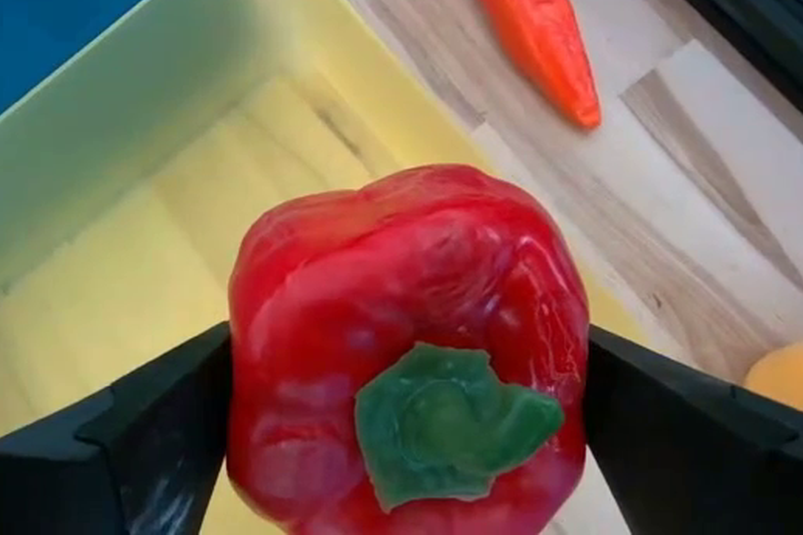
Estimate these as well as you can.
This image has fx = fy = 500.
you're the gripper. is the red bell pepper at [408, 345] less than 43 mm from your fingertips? Yes
